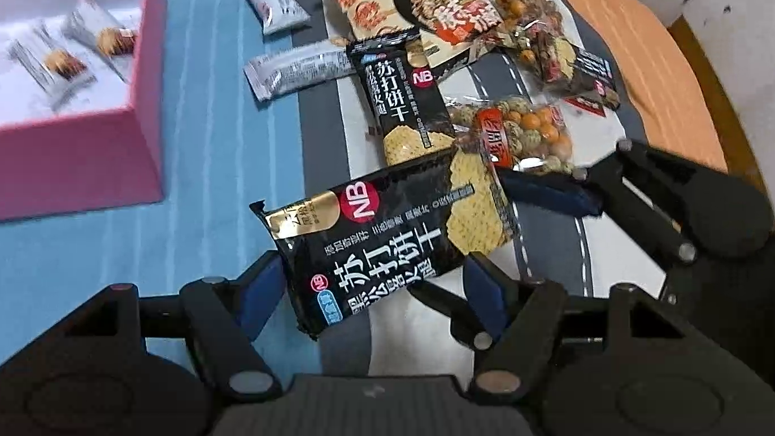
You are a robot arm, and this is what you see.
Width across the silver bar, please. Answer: approx. 3.3 cm
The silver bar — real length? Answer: approx. 8.1 cm
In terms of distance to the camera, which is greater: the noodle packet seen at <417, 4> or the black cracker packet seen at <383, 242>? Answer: the noodle packet
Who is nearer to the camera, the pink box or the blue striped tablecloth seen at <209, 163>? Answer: the pink box
